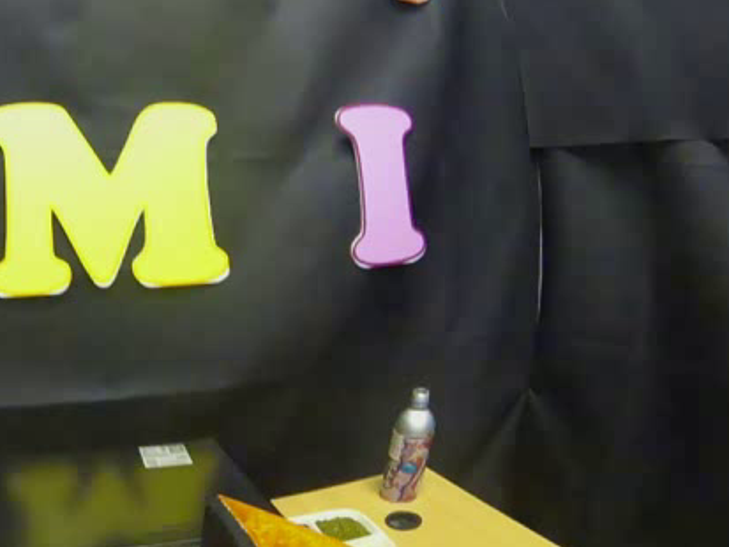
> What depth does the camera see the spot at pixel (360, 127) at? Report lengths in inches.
Approximately 34.6 in.
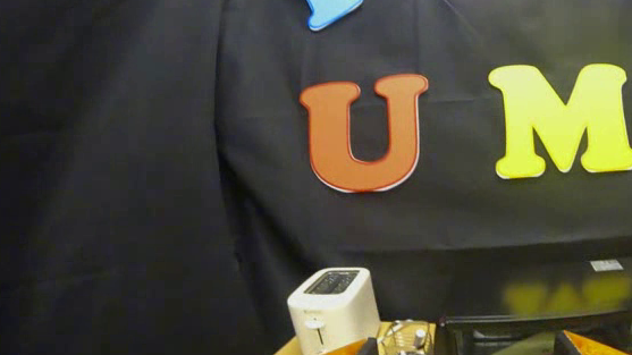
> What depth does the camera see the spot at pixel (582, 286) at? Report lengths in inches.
Approximately 14.0 in.
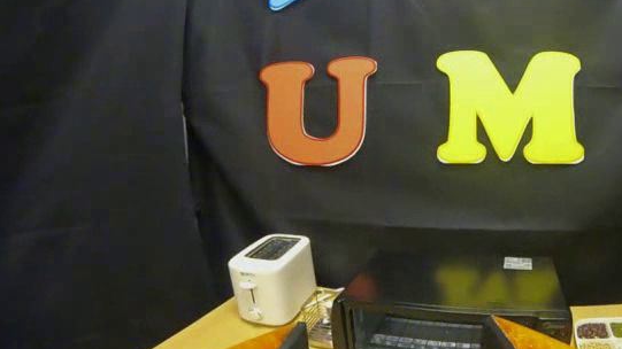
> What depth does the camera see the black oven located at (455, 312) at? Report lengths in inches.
Approximately 15.4 in.
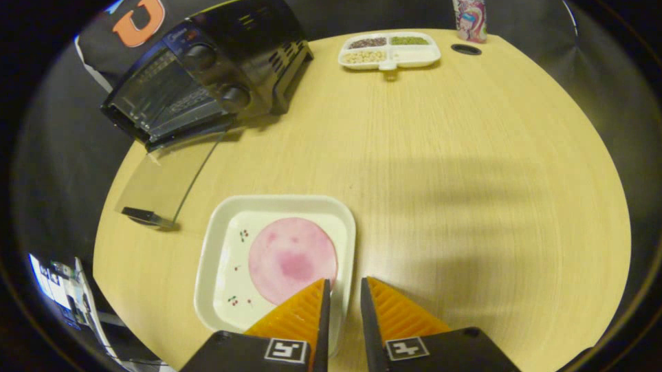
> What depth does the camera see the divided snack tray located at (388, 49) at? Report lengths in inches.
Approximately 10.5 in.
